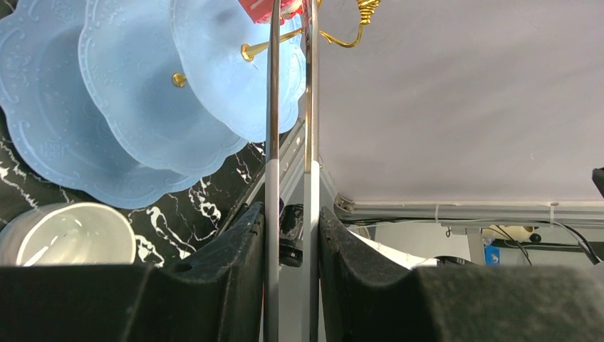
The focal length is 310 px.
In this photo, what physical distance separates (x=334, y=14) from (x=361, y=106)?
178 millimetres

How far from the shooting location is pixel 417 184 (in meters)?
0.698

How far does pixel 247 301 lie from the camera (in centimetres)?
8.1

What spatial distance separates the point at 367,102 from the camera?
0.572 meters

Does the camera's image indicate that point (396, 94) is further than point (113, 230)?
Yes

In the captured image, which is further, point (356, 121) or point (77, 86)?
point (356, 121)

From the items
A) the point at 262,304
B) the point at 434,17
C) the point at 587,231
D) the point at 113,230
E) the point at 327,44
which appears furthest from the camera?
the point at 587,231

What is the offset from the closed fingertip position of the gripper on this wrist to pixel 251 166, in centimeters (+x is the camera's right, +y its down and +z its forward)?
(-7.8, -3.2, 40.9)

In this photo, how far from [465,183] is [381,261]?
2.148ft

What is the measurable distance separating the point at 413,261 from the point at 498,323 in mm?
488

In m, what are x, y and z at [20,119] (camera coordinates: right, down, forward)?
(-0.255, -0.050, 0.281)

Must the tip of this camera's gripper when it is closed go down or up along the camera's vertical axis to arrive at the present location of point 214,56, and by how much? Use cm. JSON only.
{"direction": "up", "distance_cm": 10.6}

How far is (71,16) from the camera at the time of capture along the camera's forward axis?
0.321 m

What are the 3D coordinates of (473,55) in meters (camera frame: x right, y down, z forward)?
(0.258, -0.173, 0.444)

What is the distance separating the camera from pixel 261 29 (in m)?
0.274

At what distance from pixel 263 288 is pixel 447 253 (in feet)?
2.591

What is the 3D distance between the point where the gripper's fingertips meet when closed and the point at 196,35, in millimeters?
150

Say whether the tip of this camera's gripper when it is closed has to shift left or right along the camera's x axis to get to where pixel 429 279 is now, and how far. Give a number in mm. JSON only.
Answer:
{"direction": "right", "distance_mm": 17}

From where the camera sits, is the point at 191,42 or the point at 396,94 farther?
the point at 396,94

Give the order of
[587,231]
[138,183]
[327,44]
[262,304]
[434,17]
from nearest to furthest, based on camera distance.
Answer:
[262,304], [138,183], [434,17], [327,44], [587,231]

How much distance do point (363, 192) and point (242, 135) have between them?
592 mm

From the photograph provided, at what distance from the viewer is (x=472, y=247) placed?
2.439 feet

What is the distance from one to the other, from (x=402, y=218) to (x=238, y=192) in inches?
16.70

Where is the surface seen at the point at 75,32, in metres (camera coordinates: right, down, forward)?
(-0.238, -0.152, 0.327)

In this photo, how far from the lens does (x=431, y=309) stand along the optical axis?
32mm

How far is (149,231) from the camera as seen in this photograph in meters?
0.393

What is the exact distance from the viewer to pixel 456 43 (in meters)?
0.441
